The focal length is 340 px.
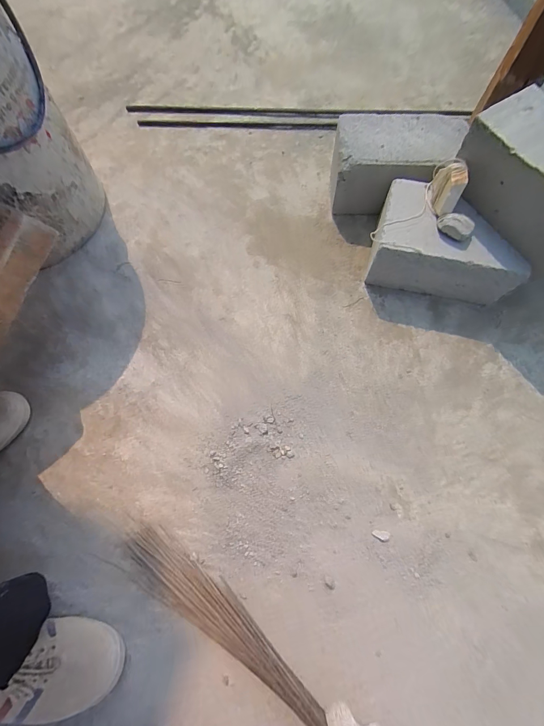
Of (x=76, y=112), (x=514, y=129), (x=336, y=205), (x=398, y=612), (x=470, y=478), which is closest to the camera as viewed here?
(x=514, y=129)

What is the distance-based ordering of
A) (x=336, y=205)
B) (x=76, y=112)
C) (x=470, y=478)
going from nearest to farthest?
(x=470, y=478)
(x=336, y=205)
(x=76, y=112)

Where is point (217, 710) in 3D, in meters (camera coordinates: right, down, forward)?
(-0.064, 0.404, 0.391)

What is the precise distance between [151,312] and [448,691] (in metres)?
0.649

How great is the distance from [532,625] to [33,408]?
2.418ft

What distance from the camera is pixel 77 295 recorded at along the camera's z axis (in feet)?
1.876

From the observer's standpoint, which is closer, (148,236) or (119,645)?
(119,645)

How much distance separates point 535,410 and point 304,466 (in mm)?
348

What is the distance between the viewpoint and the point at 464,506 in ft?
1.504

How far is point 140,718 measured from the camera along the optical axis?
39.1cm

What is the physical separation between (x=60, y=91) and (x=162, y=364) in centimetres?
69.5

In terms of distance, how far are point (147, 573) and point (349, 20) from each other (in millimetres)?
1120

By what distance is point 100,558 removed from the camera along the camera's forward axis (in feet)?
1.455

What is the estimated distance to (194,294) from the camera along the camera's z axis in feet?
1.865

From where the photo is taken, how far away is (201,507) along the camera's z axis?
461 mm

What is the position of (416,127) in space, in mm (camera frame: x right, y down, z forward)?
(216, -352, 504)

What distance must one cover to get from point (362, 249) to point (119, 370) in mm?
445

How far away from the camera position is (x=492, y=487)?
0.465m

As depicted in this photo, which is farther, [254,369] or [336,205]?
[336,205]

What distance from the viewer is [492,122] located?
0.379 m

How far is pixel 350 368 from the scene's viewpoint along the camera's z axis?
51.7 cm

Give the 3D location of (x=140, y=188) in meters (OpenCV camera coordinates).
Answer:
(-0.254, -0.336, 0.647)

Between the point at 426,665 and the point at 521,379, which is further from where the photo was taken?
the point at 521,379
